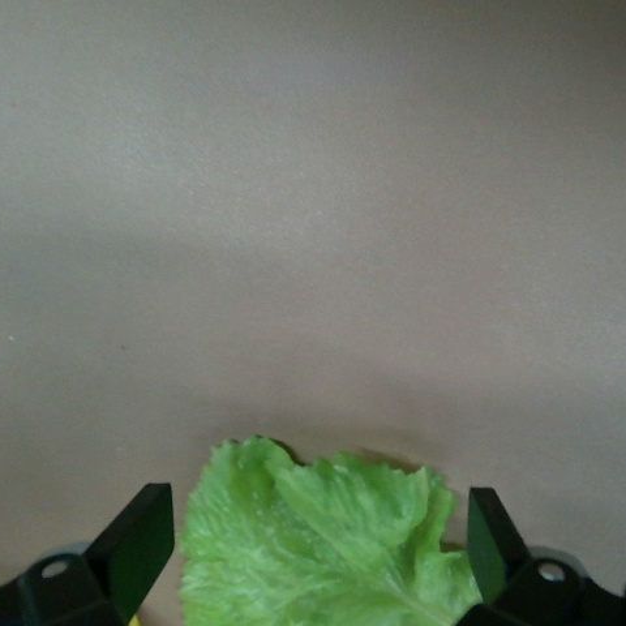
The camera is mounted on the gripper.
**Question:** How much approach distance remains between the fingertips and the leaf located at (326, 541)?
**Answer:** About 1.2 in.

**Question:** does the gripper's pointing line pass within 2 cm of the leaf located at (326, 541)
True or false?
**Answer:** False

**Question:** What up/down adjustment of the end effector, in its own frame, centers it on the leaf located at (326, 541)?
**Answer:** Down: 1.3 in.

